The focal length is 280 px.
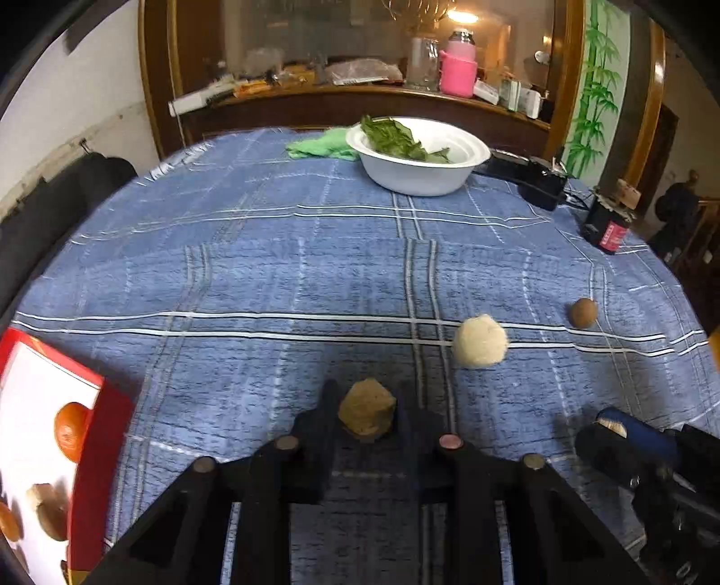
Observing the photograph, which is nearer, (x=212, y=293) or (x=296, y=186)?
(x=212, y=293)

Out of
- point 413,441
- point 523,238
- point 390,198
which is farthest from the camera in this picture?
point 390,198

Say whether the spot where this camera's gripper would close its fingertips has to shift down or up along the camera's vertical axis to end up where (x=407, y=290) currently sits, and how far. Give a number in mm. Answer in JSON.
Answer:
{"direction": "up", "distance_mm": 53}

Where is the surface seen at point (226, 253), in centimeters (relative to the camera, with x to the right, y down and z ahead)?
(-9.5, -4.6, 17.3)

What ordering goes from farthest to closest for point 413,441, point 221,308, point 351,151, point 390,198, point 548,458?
point 351,151 → point 390,198 → point 221,308 → point 548,458 → point 413,441

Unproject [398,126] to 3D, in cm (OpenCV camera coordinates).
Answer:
(3.7, -19.6, 23.1)

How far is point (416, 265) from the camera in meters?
0.176

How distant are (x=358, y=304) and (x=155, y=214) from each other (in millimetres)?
284

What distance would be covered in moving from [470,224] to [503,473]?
218 mm

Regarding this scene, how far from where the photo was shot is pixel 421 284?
17.6 cm

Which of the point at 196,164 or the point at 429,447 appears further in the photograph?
the point at 196,164

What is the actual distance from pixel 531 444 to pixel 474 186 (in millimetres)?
289

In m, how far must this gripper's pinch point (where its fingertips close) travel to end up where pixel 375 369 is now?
0.014

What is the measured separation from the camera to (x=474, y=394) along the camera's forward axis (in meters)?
0.129

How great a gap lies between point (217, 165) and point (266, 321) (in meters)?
0.323

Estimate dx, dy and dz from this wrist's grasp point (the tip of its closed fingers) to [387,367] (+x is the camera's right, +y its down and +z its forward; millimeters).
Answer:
(13, -11, 7)

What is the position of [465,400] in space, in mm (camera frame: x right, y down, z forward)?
(51, 40, 127)

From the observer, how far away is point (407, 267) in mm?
177

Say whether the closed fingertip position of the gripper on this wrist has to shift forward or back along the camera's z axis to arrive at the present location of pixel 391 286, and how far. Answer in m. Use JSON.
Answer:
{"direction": "forward", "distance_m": 0.044}

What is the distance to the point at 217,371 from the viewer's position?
0.433 ft

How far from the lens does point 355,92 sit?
48.3 centimetres

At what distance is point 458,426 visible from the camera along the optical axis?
0.119 metres

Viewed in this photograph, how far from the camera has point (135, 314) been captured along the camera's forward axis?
6.12 inches

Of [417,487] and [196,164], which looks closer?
[417,487]

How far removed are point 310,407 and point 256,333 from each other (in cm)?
5.4

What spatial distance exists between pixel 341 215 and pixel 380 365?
147 mm

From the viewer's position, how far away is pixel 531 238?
0.207 metres
